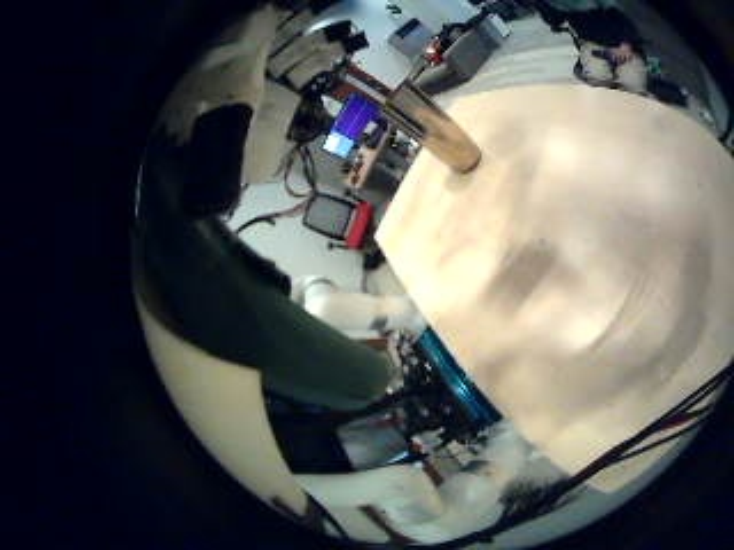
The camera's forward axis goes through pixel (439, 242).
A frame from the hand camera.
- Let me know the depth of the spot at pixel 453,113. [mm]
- About 630 mm from the camera.
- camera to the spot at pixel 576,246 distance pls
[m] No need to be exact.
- The depth is 0.24 m.
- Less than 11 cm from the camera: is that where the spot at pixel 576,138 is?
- No
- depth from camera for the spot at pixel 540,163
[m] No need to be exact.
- Looks like 0.33 m.
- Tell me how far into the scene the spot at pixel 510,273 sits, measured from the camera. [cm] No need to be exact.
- 31 cm.
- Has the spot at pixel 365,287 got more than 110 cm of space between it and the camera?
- Yes
